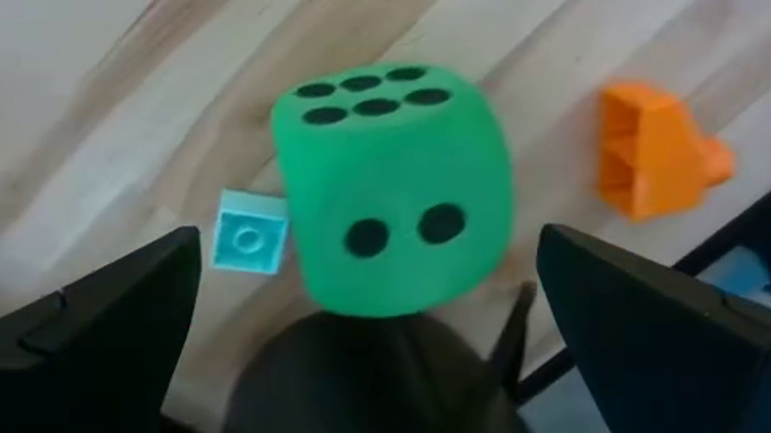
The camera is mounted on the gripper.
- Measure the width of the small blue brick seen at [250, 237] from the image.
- 3.1 cm
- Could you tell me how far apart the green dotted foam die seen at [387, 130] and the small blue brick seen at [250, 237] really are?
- 11.3 cm
